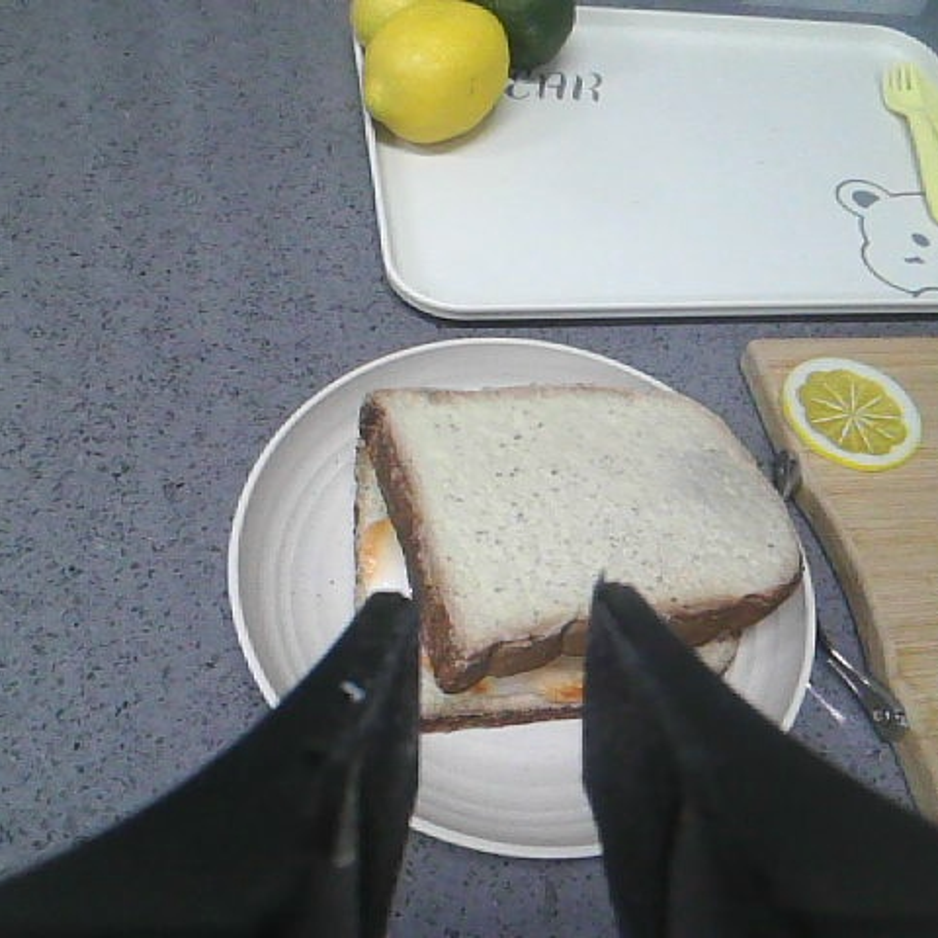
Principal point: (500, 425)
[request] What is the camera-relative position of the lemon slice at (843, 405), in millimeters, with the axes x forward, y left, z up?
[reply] (402, -143, 8)
